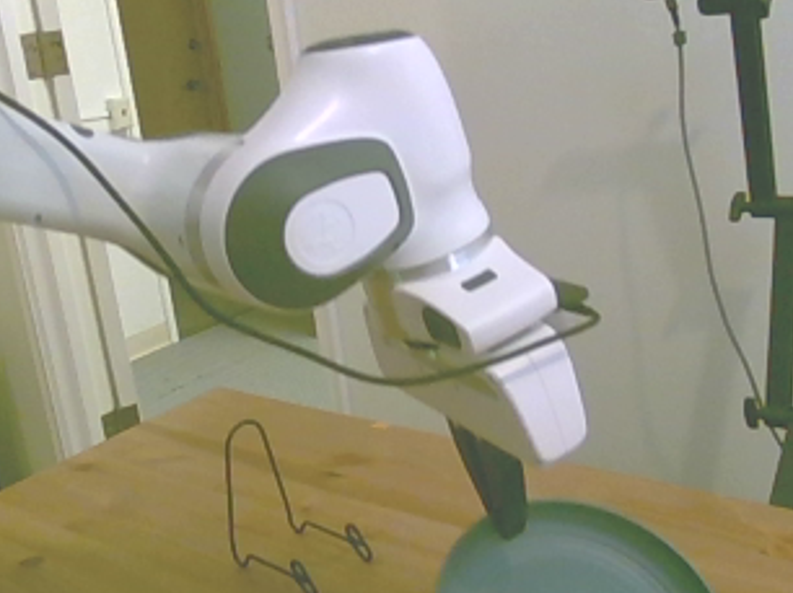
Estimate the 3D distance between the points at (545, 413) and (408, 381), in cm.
15.7
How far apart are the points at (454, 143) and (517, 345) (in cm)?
12.0
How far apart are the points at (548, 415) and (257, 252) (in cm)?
18.8
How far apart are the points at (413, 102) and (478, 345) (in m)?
0.139
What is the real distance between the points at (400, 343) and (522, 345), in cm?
14.1
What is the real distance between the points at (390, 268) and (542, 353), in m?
0.104
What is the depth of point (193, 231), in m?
0.551
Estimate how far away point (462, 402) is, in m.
0.637
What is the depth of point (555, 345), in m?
0.571
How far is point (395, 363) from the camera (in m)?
0.714
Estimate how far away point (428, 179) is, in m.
0.571
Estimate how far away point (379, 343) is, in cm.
72.3
